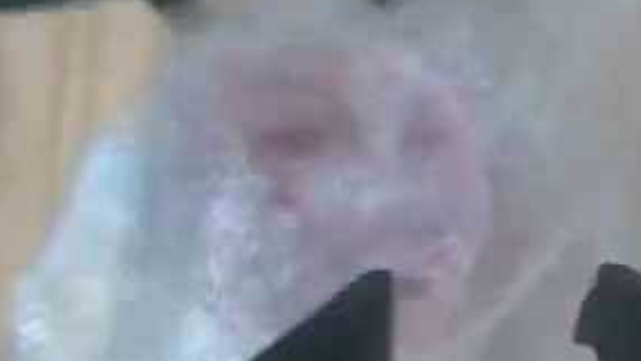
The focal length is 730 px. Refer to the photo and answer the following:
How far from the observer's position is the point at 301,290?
0.947 ft

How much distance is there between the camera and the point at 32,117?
1.030ft

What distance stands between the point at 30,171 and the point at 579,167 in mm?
220

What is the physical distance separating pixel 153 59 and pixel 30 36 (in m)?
0.053

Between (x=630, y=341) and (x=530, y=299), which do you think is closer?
(x=630, y=341)

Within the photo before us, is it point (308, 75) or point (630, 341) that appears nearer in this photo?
point (630, 341)

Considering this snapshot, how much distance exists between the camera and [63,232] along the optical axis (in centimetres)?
30.9

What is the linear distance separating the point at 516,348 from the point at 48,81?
0.216 metres

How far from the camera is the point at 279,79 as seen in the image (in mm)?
294

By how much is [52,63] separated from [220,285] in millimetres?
114

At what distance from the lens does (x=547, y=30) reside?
27.4 centimetres

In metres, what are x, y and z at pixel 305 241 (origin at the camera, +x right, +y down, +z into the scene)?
(-0.005, 0.024, 0.289)

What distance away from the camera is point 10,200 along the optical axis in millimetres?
314

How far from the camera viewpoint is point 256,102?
296mm

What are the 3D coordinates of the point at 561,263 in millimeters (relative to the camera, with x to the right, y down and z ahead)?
(92, 32, 270)

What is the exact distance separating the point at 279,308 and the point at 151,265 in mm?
54

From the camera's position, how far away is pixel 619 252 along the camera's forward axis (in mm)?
266

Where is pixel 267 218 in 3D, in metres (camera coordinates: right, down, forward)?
(-0.019, 0.015, 0.293)

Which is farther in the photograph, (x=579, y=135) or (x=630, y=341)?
(x=579, y=135)

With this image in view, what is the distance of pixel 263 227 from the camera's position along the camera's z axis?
0.293 metres

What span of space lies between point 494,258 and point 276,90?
10.8cm
